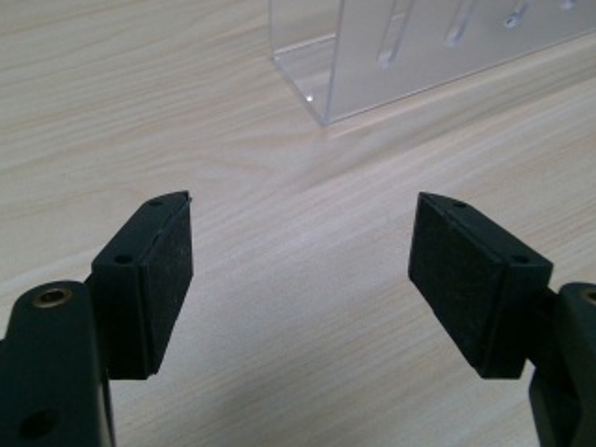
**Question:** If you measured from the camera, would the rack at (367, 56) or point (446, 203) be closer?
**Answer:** Point (446, 203) sits closer.

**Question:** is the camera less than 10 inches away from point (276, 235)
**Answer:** Yes.

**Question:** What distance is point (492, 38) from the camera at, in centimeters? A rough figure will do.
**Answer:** Roughly 21 centimeters.

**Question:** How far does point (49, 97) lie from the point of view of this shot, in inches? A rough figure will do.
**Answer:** The depth is 8 inches.

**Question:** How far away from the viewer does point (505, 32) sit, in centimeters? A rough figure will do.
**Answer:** Close to 21 centimeters.

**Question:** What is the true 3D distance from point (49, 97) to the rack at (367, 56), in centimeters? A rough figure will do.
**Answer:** About 17 centimeters.

